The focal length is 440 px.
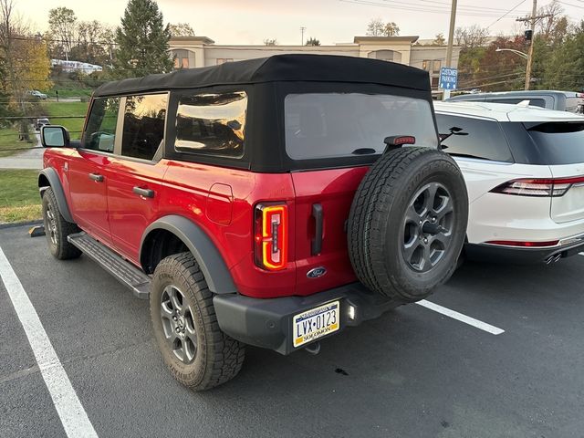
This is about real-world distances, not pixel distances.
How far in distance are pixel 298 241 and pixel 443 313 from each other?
7.12ft

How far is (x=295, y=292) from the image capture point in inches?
92.0

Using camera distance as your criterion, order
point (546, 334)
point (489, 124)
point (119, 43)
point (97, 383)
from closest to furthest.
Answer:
point (97, 383), point (546, 334), point (489, 124), point (119, 43)

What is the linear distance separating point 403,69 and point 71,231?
3854 mm

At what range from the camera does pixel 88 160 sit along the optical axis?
154 inches

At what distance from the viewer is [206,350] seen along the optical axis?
2504 millimetres

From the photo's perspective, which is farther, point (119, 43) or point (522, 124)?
point (119, 43)

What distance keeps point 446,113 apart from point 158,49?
133ft

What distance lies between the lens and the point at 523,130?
407 cm

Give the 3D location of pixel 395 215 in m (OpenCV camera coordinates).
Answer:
(0.52, -0.02, 2.21)

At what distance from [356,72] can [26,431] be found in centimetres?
274

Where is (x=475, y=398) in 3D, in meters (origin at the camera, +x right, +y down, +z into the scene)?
(1.13, 1.10, 2.69)

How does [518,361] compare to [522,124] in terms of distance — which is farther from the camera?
[522,124]

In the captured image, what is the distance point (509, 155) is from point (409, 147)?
205 centimetres

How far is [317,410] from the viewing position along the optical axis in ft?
8.46

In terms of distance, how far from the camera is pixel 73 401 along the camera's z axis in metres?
2.62

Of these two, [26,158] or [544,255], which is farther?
[26,158]

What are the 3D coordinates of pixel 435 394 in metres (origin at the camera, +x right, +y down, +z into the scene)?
(0.89, 1.09, 2.73)

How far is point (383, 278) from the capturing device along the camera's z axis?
229cm

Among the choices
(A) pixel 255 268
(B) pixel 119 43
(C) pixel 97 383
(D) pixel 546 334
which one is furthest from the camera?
(B) pixel 119 43

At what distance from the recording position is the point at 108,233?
3.75m

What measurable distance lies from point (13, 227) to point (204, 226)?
5.45 meters

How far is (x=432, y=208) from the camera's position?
2506 millimetres
